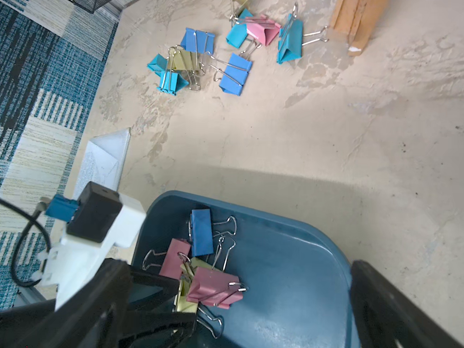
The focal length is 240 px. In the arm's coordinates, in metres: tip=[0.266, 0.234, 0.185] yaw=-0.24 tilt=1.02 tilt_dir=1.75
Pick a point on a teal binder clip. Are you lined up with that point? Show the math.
Teal binder clip: pixel (158, 65)
Going straight down, the gripper lands at: (338, 267)
Offset right in the picture: about -0.243 m
Offset up in the picture: about 0.291 m
Picture right, in the arm's axes = (cos(yaw), sin(yaw)) = (cos(-0.24), sin(-0.24)) = (0.971, -0.238)
Picture up, in the arm's axes = (-sin(yaw), cos(yaw)) = (0.238, 0.971)
Move = offset right * picture right + offset up * picture up = -0.243 * (0.971, -0.238) + 0.291 * (0.238, 0.971) = (-0.167, 0.340) m
Target = tip + move = (0.266, 0.234) + (-0.167, 0.340) = (0.099, 0.574) m
Length of the move = sqrt((-0.167)^2 + 0.340^2) = 0.379 m
Lined up (within 0.02 m)? 0.379 >= 0.02, so no
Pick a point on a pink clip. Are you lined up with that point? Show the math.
Pink clip: pixel (174, 264)
Going straight down, the gripper lands at: (338, 267)
Offset right in the picture: about -0.184 m
Offset up in the picture: about -0.001 m
Picture right, in the arm's axes = (cos(yaw), sin(yaw)) = (cos(-0.24), sin(-0.24)) = (0.971, -0.238)
Picture up, in the arm's axes = (-sin(yaw), cos(yaw)) = (0.238, 0.971)
Move = offset right * picture right + offset up * picture up = -0.184 * (0.971, -0.238) + (-0.001) * (0.238, 0.971) = (-0.179, 0.043) m
Target = tip + move = (0.266, 0.234) + (-0.179, 0.043) = (0.087, 0.277) m
Length of the move = sqrt((-0.179)^2 + 0.043^2) = 0.184 m
Lined up (within 0.02 m)? 0.184 >= 0.02, so no
